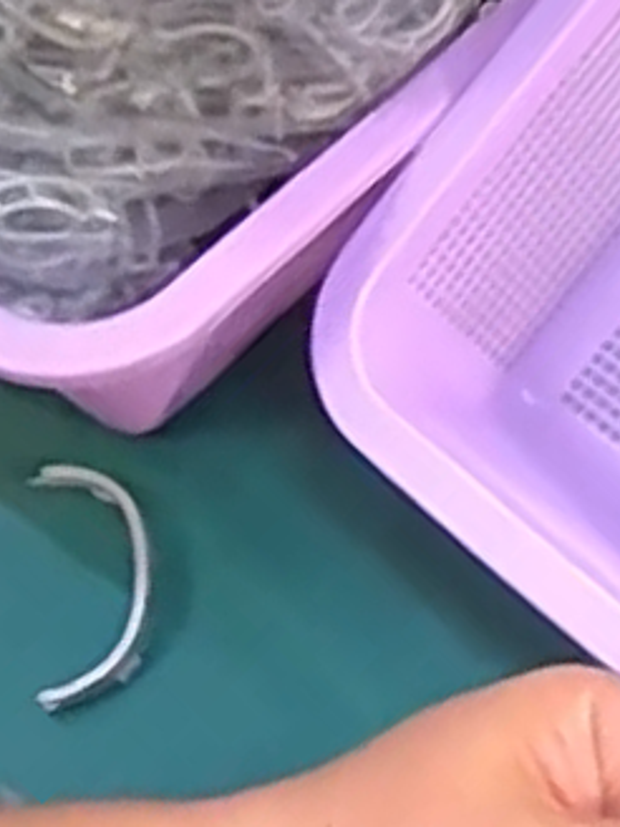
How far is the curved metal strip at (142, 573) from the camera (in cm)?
36.7
